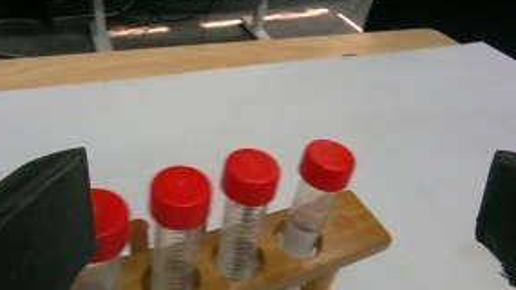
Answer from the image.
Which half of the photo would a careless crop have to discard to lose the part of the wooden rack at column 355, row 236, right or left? Right.
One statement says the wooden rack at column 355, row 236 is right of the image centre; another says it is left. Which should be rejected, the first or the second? The second.
